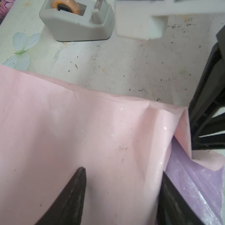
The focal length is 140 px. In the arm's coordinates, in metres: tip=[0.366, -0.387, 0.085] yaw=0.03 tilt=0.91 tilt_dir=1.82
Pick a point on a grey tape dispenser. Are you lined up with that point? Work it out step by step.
Grey tape dispenser: pixel (77, 18)
Where the gripper would land, going straight down: (136, 171)
Gap right in the picture ≈ -0.075 m
Gap up in the picture ≈ 0.204 m
Picture right, in the arm's axes = (cos(yaw), sin(yaw)) = (cos(0.03), sin(0.03)) = (1.000, 0.030)
Picture up, in the arm's axes = (-sin(yaw), cos(yaw)) = (-0.030, 1.000)
Move = gap right × picture right + gap up × picture up = -0.075 × (1.000, 0.030) + 0.204 × (-0.030, 1.000) = (-0.081, 0.202) m
Goal = tip + move = (0.366, -0.387) + (-0.081, 0.202) = (0.285, -0.185) m
Distance to move = √((-0.081)² + 0.202²) = 0.218 m
Lined up (within 0.02 m)? 0.218 ≥ 0.02, so no
